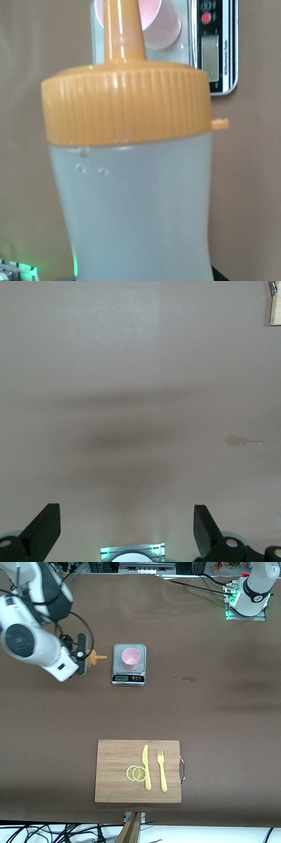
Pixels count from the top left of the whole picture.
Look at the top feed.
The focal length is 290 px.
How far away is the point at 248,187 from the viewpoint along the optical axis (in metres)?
0.36

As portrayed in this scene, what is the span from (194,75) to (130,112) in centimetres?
2.4

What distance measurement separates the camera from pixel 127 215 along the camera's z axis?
0.09 m

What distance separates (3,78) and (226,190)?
1.478 feet

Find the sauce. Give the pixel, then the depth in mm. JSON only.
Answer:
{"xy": [135, 222], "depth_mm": 90}

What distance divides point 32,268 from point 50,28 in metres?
0.43

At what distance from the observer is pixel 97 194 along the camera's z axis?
0.290 ft

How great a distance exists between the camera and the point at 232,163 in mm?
368

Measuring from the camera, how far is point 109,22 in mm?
95

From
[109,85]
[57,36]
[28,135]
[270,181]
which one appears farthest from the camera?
[28,135]

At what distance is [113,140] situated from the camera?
0.08m

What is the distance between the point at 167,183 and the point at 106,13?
58 mm

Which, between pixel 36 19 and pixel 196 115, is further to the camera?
pixel 36 19

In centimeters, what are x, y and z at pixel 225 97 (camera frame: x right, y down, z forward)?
(11.0, -5.5, 37.0)

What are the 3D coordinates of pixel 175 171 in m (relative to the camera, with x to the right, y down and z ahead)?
(0.011, 0.009, 0.090)

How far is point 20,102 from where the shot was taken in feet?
1.82

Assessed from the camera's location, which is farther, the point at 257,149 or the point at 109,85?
the point at 257,149

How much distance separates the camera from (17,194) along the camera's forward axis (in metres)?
0.57
